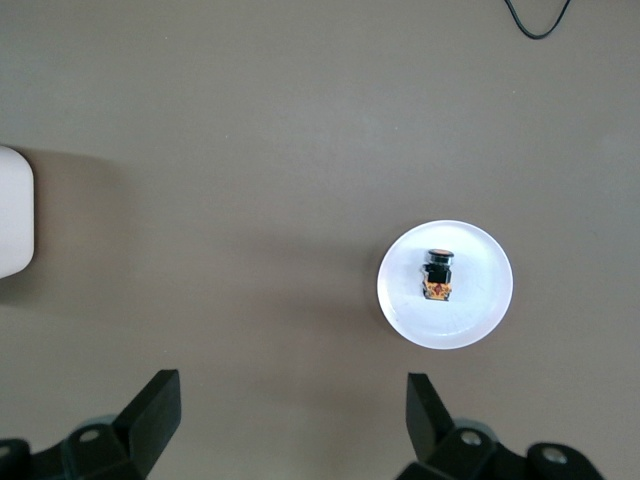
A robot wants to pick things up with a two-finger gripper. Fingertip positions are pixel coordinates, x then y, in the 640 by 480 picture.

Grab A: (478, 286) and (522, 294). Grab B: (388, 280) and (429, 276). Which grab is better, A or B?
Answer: A

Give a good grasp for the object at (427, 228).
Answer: [[412, 280], [458, 285]]

